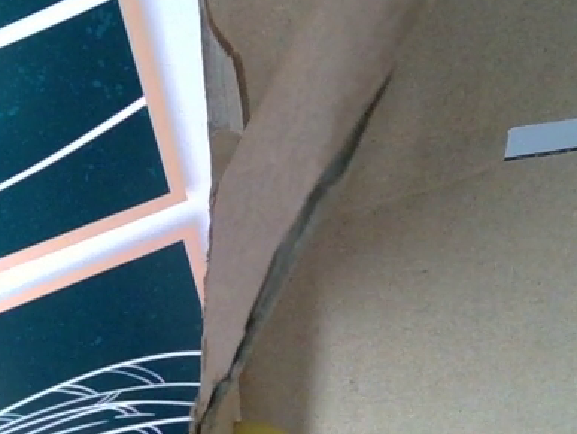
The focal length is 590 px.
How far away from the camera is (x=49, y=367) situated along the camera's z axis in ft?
1.455

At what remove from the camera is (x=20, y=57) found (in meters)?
0.330

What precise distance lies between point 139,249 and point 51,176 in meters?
0.090

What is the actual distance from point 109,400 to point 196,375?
8.1cm

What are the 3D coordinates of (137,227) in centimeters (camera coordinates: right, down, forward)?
(-11.0, 0.8, 42.2)

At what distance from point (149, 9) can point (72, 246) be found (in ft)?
0.556

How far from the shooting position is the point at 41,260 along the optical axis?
15.61 inches

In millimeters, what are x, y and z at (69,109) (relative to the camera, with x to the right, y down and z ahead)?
(-137, -67, 358)

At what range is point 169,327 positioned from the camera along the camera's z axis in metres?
0.482

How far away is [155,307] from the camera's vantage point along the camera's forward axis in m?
0.465

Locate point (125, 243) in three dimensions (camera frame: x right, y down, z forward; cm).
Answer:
(-12.0, 2.0, 42.3)

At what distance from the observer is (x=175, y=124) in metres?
0.398

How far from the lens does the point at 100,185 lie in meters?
0.392

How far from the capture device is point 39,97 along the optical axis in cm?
34.6

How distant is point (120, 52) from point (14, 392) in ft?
0.914

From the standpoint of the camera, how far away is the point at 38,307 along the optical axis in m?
0.413

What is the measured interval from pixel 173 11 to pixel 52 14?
0.073 metres

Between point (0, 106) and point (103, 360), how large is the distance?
8.91 inches

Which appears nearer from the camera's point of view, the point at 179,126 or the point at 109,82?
the point at 109,82
